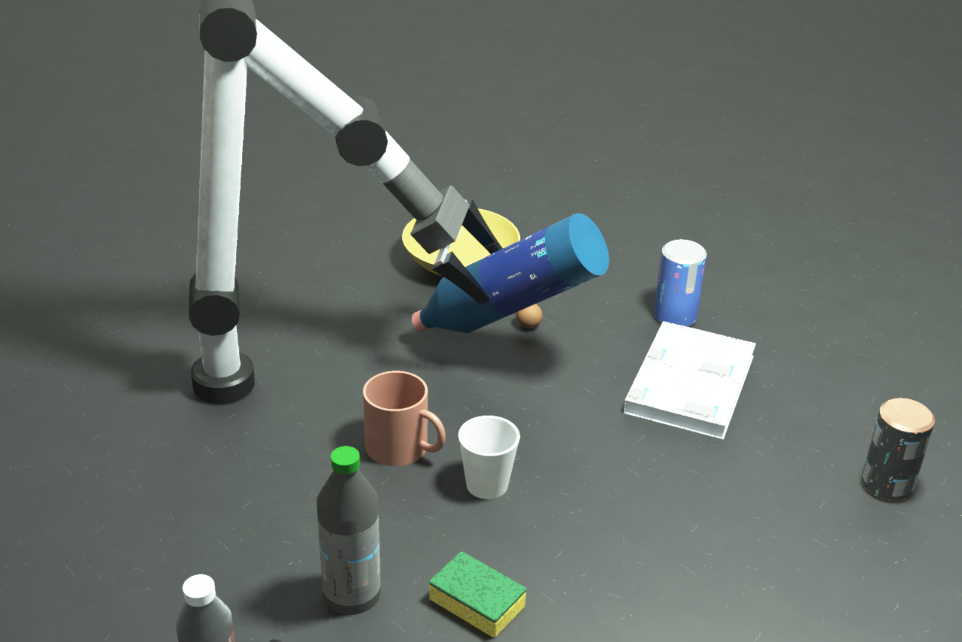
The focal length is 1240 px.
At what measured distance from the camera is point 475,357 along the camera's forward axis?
180.6 centimetres

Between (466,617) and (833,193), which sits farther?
(833,193)

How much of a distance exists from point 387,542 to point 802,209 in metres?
1.079

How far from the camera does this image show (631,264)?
6.648ft

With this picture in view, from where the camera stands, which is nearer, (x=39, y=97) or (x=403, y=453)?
(x=403, y=453)

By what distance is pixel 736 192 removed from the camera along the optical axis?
2236mm

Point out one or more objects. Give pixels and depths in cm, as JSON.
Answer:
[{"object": "mug", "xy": [399, 426], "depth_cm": 157.1}]

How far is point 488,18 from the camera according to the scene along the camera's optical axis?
2.888 metres

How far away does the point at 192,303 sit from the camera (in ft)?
5.298

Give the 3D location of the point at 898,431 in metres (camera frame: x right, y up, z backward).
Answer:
(0.511, -0.136, -1.515)

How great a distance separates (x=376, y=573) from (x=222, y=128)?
559 mm

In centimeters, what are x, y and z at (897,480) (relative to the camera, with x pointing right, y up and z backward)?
(52.4, -20.1, -155.4)

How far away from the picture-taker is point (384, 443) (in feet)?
5.212

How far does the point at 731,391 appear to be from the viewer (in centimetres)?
171.8

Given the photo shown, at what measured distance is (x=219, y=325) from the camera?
1634mm

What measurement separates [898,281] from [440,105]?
977 mm

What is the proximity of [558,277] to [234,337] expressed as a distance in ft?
1.465

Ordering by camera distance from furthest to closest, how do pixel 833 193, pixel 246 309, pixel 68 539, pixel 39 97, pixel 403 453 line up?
1. pixel 39 97
2. pixel 833 193
3. pixel 246 309
4. pixel 403 453
5. pixel 68 539
